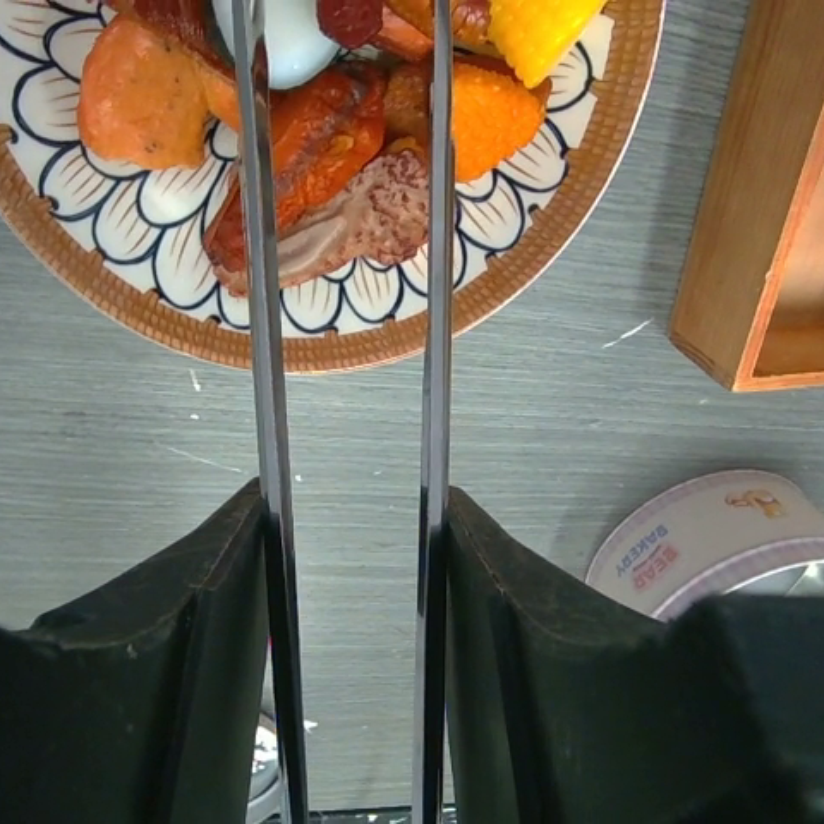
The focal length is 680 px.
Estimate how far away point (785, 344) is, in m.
0.281
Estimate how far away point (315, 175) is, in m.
0.190
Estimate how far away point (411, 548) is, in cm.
34.4
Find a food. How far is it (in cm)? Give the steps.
Location: (143, 110)
Endpoints: (81, 85), (205, 100)
Size in pixels = sqrt((205 - 81)^2 + (100 - 85)^2) = 125 px
Actual size: about 3.4 cm
Distance = focal length * actual size / size in pixels = 680 * 3.4 / 125 = 18.5 cm
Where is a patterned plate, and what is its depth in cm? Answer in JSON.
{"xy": [115, 227], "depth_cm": 21.9}
